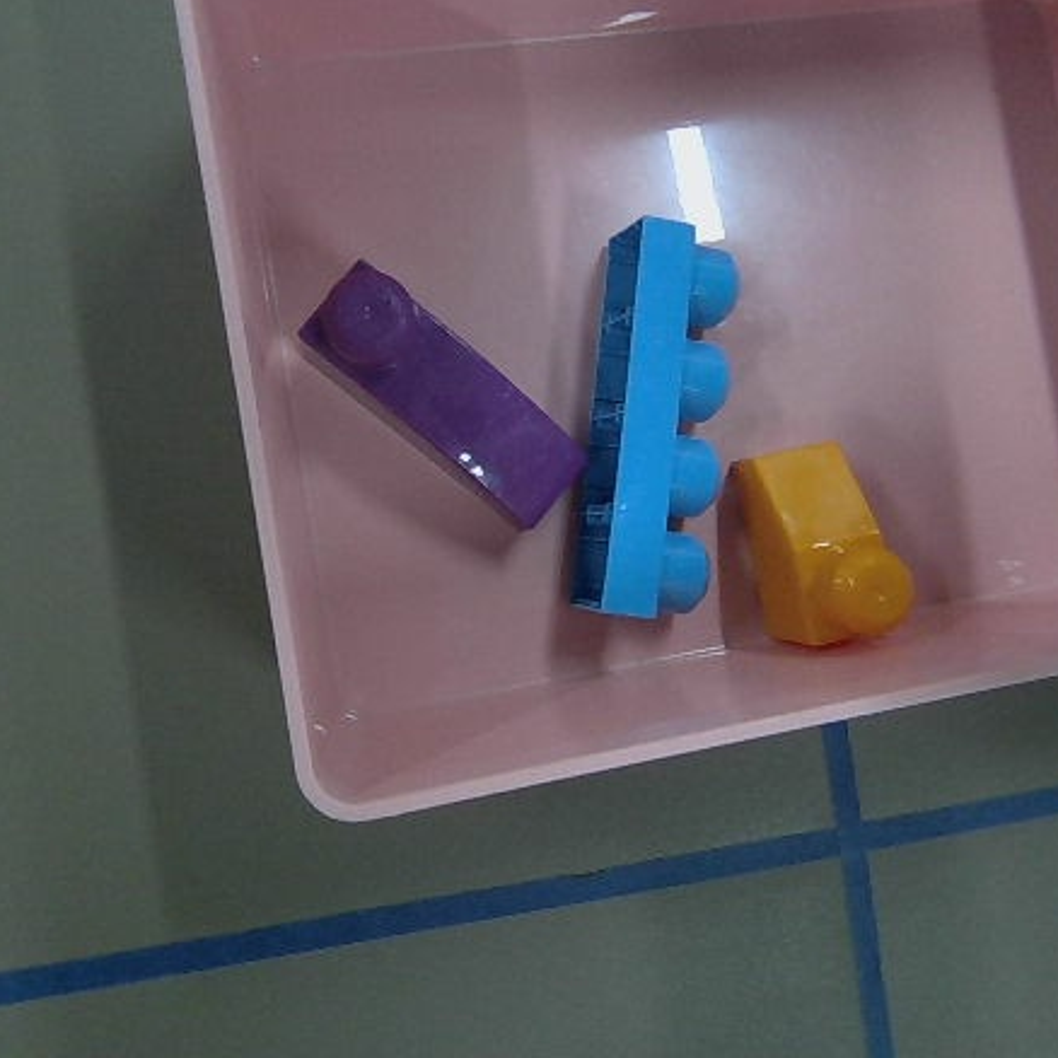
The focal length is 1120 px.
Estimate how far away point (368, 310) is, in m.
0.324
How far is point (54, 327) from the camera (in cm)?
36.4
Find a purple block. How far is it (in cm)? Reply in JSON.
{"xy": [370, 327], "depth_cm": 32.4}
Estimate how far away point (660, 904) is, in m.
0.383
